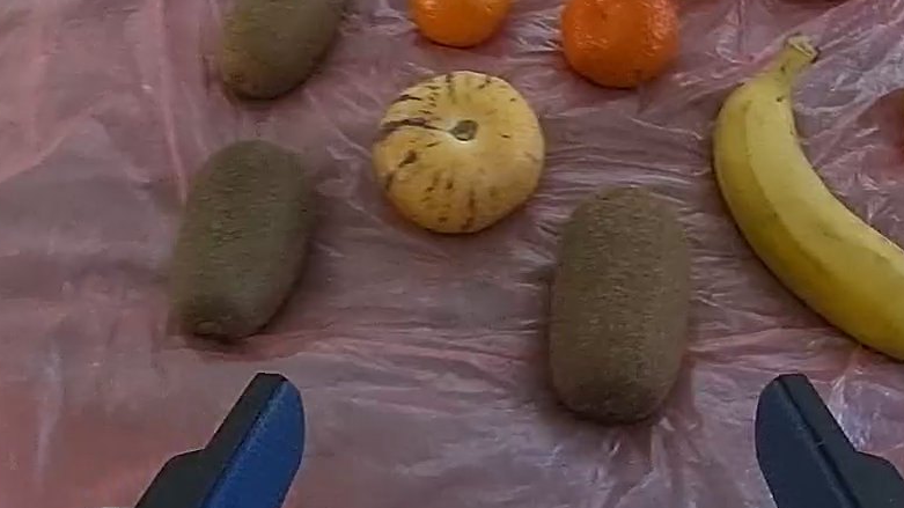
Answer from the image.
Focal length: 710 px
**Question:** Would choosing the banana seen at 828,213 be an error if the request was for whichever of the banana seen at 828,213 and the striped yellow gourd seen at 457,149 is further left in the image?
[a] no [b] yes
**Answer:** b

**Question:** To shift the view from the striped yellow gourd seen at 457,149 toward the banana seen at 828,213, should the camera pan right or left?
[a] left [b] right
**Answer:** b

